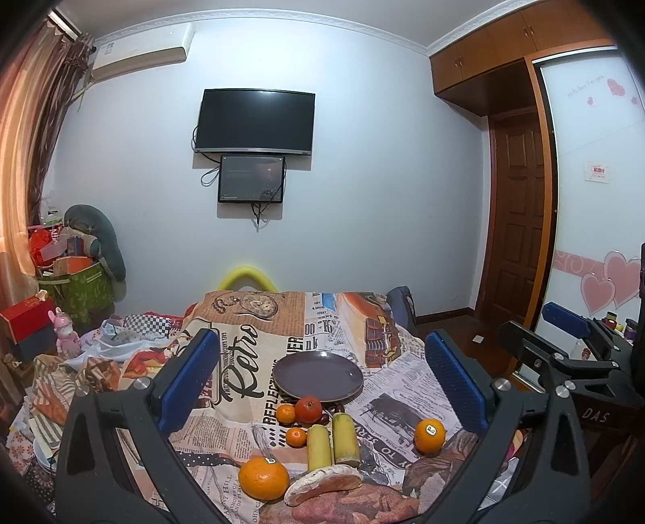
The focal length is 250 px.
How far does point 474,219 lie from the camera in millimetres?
2011

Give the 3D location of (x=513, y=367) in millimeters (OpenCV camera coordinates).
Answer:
(1138, 644, 1051)

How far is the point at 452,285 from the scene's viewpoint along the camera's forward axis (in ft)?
6.819

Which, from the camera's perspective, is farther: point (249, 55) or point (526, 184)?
point (526, 184)

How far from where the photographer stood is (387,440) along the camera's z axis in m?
0.329

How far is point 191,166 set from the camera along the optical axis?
4.318 feet

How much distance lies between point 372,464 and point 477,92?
91.46 inches

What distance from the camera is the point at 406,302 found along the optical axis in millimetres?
1680

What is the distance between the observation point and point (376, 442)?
324 millimetres

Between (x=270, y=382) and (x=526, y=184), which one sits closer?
(x=270, y=382)

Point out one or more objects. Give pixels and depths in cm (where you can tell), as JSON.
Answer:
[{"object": "table cloth", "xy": [258, 323], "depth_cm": 70.5}, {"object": "door", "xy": [520, 218], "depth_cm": 160.8}, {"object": "empty dark plate", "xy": [317, 375], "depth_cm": 51.0}, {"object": "red tomato", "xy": [308, 408], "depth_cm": 36.2}, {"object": "pomelo slice", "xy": [323, 485]}]

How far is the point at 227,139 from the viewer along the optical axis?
128.2cm

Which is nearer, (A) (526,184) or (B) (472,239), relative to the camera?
(A) (526,184)

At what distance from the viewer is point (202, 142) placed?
124.3 centimetres

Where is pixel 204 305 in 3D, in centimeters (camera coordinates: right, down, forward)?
(-38.9, 14.9, 73.5)

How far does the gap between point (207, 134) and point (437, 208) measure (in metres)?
1.782

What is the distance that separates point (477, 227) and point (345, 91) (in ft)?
5.531

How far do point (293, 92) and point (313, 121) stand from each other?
252 millimetres
